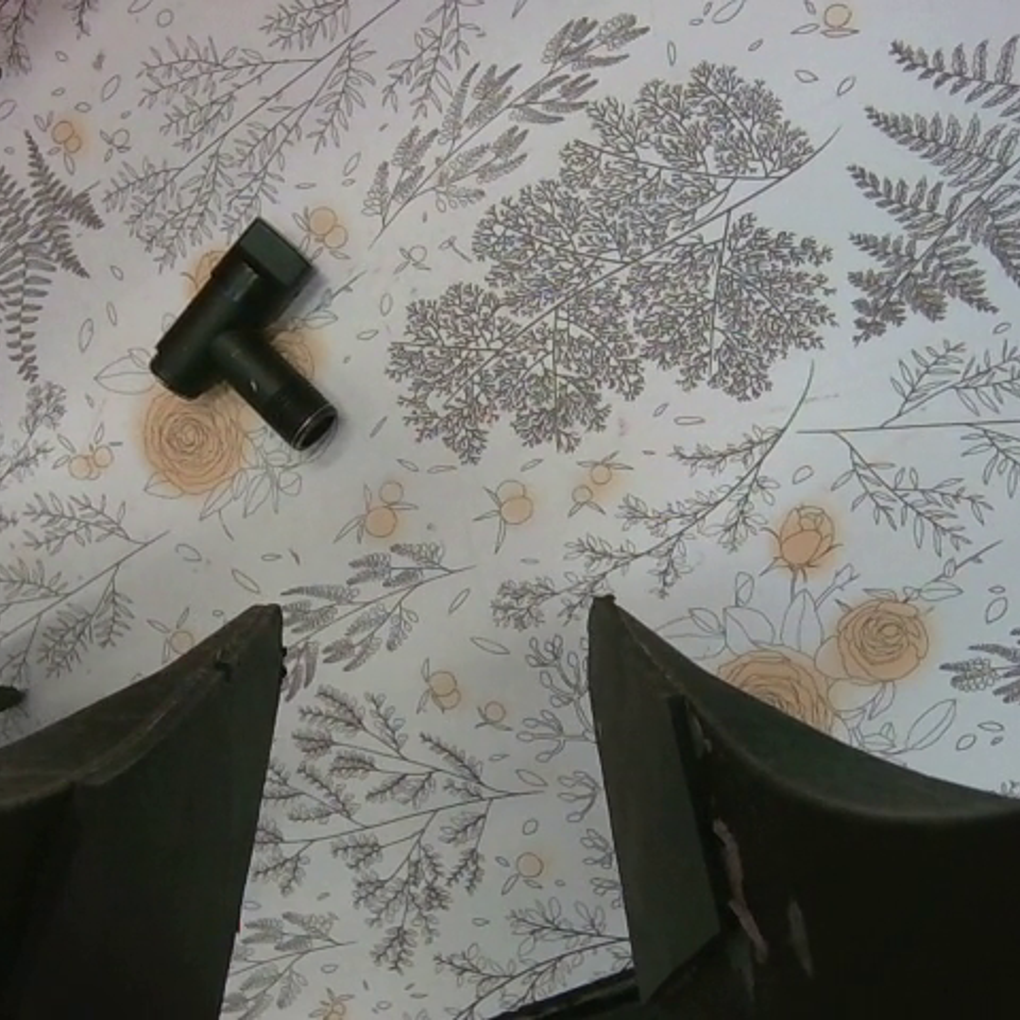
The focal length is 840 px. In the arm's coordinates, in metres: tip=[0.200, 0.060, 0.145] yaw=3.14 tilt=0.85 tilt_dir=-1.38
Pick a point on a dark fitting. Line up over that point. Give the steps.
Dark fitting: at (217, 345)
Going straight down, the gripper lands at: (528, 559)
Gap right in the picture ≈ -0.101 m
Gap up in the picture ≈ 0.072 m
Picture right, in the arm's axes = (cos(yaw), sin(yaw)) = (cos(3.14), sin(3.14)) = (-1.000, 0.002)
Picture up, in the arm's axes = (-sin(yaw), cos(yaw)) = (-0.002, -1.000)
Move = gap right * picture right + gap up * picture up = -0.101 * (-1.000, 0.002) + 0.072 * (-0.002, -1.000) = (0.101, -0.072) m
Goal = tip + move = (0.200, 0.060) + (0.101, -0.072) = (0.301, -0.012) m
Distance to move = sqrt(0.101^2 + (-0.072)^2) = 0.124 m
Lined up before the move (within 0.02 m)? 0.124 >= 0.02, so no
